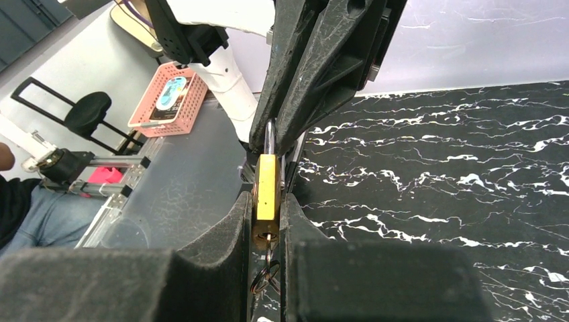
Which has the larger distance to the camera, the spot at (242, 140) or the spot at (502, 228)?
the spot at (242, 140)
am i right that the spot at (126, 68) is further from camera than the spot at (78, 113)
yep
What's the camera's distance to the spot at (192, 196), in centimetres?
76.8 centimetres
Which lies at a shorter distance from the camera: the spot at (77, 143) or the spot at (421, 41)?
the spot at (421, 41)
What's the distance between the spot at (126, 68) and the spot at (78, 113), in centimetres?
91.6 centimetres
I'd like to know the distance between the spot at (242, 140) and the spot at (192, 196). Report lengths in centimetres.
26.8 centimetres
